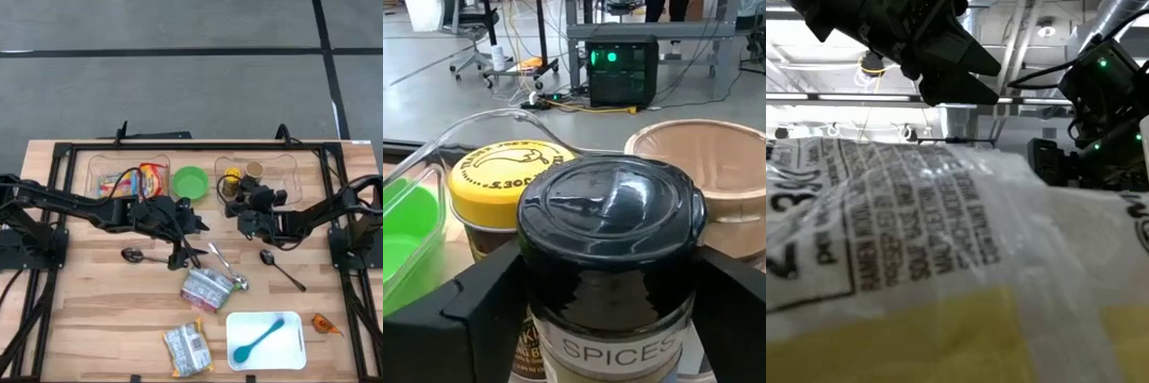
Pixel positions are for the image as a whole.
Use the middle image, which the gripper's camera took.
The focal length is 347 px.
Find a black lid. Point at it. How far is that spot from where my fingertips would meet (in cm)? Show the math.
Where the fingertips would meet: pixel (608, 252), depth ≈ 10.9 cm
Black lid: pixel (537, 308), depth ≈ 8.7 cm
Ahead = object depth - fingertip depth = 8.7 - 10.9 = -2.2 cm
Right of the fingertips ≈ -2.0 cm
Down from the fingertips ≈ 1.1 cm
Total distance = sqrt(ahead^2 + right^2 + down^2) = sqrt((-2.2)^2 + (-2.0)^2 + 1.1^2) = 3.2 cm
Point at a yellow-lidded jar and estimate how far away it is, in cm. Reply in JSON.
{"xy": [513, 175], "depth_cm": 12.1}
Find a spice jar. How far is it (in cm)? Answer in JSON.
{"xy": [609, 250], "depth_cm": 7.1}
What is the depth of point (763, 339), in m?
0.065
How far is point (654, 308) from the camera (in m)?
0.076
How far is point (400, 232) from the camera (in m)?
0.261
